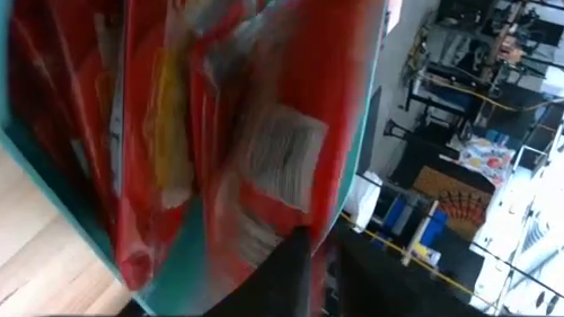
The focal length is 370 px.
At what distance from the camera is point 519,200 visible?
4460mm

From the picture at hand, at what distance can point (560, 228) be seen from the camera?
417.4 centimetres

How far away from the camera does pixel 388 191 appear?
205.82 inches

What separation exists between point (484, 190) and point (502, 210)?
52.8 centimetres

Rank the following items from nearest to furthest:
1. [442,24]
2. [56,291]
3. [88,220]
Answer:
[88,220] < [56,291] < [442,24]

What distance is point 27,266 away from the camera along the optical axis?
0.23m

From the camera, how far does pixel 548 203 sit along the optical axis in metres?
4.30

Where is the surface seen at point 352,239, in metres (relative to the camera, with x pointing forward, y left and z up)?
(0.092, -0.018, -0.021)

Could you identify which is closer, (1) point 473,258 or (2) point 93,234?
(2) point 93,234

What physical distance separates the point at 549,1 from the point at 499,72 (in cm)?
137.7

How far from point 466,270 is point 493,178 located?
9.164 ft

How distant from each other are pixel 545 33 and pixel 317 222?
538.5 cm

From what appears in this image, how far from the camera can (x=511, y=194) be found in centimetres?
452.9

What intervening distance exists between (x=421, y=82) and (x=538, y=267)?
2582 mm

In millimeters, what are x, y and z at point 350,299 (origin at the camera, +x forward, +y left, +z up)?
(87, -17, -35)

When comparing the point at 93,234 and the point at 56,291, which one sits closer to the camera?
the point at 93,234

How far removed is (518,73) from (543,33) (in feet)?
2.10

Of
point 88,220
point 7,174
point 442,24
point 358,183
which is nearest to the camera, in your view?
point 88,220

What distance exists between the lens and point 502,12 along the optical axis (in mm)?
4042

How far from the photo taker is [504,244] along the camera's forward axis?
4373 mm

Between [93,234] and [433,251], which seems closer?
[93,234]

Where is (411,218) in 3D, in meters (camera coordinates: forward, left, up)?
(4.824, -1.739, -0.806)

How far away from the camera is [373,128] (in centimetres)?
378.6
